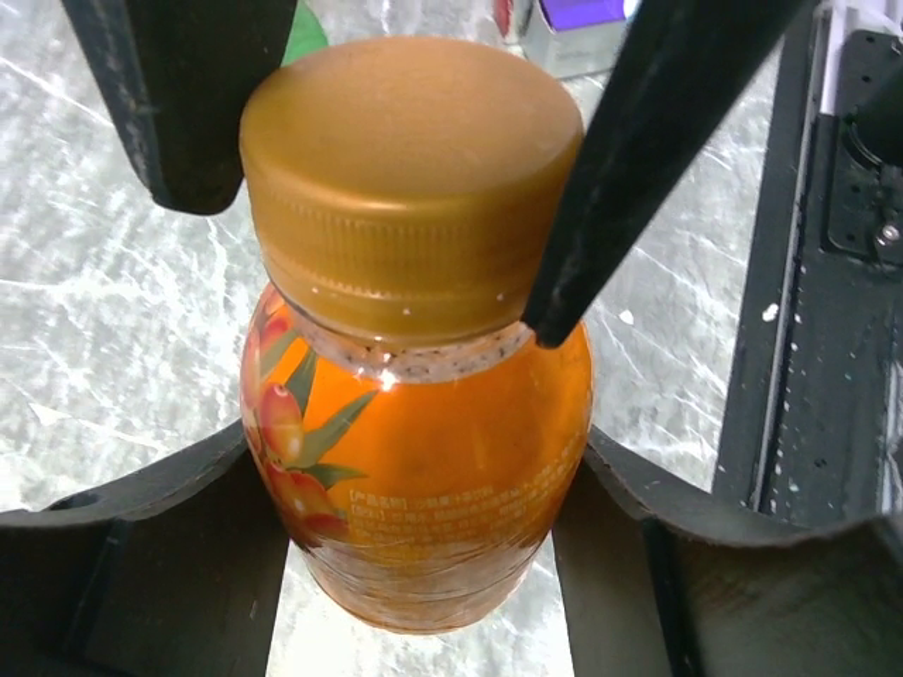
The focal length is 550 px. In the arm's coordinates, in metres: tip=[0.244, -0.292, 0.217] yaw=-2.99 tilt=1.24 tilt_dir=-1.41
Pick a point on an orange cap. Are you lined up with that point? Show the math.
Orange cap: at (409, 161)
Where the gripper would land if lowered straight down: (427, 407)
Error right in the picture ≈ 0.005 m, after correcting for the viewing angle (in raw pixels, the point is left of the landing spot)
Error up in the picture ≈ 0.001 m
Picture right, in the arm's axes = (cos(yaw), sin(yaw)) = (cos(-2.99), sin(-2.99)) = (-0.989, -0.151)
Picture up, in the arm's axes = (-sin(yaw), cos(yaw)) = (0.151, -0.989)
Move = error right × picture right + error up × picture up = 0.005 × (-0.989, -0.151) + 0.001 × (0.151, -0.989) = (-0.005, -0.002) m
Goal = tip + move = (0.244, -0.292) + (-0.005, -0.002) = (0.239, -0.294) m
Distance to move = √((-0.005)² + (-0.002)²) = 0.005 m
Lined up (within 0.02 m)? 0.005 < 0.02, so yes
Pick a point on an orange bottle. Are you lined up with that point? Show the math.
Orange bottle: at (415, 430)
Where the gripper would land if lowered straight down: (427, 407)
Error right in the picture ≈ 0.004 m
Error up in the picture ≈ -0.021 m
Picture right, in the arm's axes = (cos(yaw), sin(yaw)) = (cos(-2.99), sin(-2.99)) = (-0.989, -0.151)
Picture up, in the arm's axes = (-sin(yaw), cos(yaw)) = (0.151, -0.989)
Move = error right × picture right + error up × picture up = 0.004 × (-0.989, -0.151) + (-0.021) × (0.151, -0.989) = (-0.007, 0.020) m
Goal = tip + move = (0.244, -0.292) + (-0.007, 0.020) = (0.237, -0.272) m
Distance to move = √((-0.007)² + 0.020²) = 0.021 m
Lined up (within 0.02 m)? 0.021 ≥ 0.02, so no
